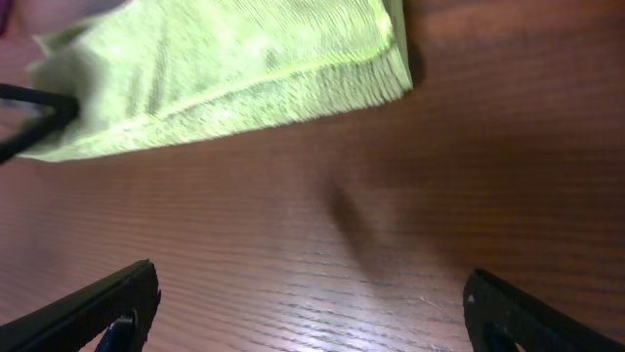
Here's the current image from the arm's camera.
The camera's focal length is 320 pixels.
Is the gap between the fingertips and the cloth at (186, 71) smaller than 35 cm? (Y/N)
Y
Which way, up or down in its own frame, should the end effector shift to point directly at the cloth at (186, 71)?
up
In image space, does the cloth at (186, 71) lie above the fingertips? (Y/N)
Y
